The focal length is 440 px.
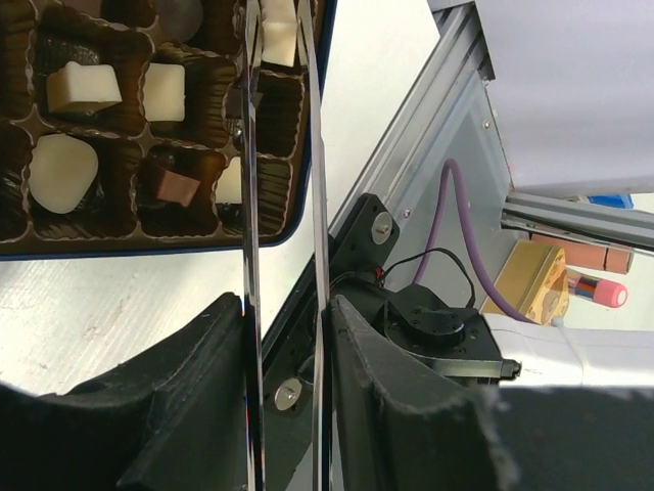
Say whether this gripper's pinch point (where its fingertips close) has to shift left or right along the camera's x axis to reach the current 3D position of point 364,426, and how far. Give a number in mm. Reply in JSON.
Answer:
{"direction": "right", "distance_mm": 20}

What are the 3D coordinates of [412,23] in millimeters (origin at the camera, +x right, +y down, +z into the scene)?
(71, -185, 374)

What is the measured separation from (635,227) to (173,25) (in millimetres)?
557

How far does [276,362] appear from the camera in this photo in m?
0.347

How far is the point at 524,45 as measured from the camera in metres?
0.442

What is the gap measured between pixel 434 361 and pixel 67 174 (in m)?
0.218

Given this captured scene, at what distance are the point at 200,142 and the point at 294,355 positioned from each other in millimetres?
204

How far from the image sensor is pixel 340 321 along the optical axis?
0.374 ft

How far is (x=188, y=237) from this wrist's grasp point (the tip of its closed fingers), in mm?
84

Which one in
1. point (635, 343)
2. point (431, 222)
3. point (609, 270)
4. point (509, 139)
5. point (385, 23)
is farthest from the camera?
point (609, 270)

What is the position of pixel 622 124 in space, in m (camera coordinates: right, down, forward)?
(0.312, -0.128, 0.485)

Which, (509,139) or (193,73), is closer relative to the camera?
(193,73)

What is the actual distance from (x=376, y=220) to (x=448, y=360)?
0.529 feet

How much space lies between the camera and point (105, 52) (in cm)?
18.4

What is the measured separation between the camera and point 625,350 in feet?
0.961

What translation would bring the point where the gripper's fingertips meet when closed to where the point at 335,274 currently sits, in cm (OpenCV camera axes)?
(2.1, 0.5, 22.0)

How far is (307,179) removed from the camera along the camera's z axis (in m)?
0.252

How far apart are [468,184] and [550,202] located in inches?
5.98

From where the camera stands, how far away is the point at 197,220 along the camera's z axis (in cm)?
22.3

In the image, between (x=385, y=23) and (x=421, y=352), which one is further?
(x=385, y=23)

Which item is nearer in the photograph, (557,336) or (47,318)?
(47,318)

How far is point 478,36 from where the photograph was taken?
1.498 feet

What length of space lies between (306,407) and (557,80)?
1.340 feet

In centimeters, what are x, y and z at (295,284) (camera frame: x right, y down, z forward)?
(-2.5, 3.1, 35.1)

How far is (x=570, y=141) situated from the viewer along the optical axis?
1.733 ft

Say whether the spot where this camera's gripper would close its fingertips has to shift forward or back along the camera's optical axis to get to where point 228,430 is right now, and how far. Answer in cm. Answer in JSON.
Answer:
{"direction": "back", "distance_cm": 3.8}

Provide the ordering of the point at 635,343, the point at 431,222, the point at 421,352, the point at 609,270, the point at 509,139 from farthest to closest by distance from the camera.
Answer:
the point at 609,270 → the point at 509,139 → the point at 431,222 → the point at 635,343 → the point at 421,352
